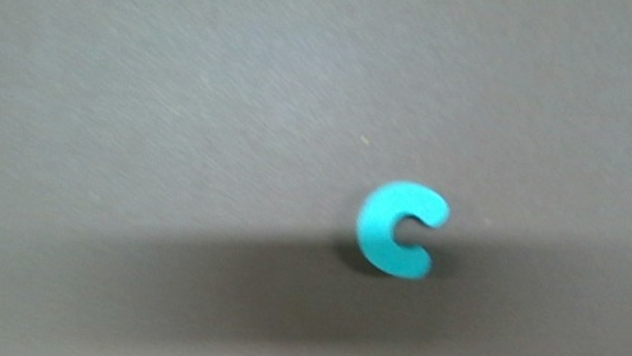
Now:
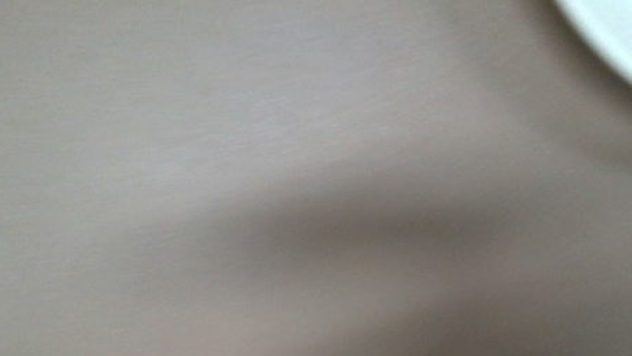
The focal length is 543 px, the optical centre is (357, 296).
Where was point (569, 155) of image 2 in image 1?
out of view
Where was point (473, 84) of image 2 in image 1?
out of view
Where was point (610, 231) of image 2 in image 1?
[627, 9]
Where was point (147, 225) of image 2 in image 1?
out of view
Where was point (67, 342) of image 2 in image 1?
out of view
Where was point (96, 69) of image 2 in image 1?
out of view
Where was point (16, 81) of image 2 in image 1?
out of view
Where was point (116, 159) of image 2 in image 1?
out of view
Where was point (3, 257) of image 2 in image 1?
out of view
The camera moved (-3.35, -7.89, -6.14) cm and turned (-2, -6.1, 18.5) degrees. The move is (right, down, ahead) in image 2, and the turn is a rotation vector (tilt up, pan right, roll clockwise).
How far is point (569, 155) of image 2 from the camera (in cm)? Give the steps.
In image 1: out of view, so can't triangulate
Estimated depth ≈ 18.7 cm
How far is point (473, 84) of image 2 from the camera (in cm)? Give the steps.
In image 1: out of view, so can't triangulate
Estimated depth ≈ 18.1 cm
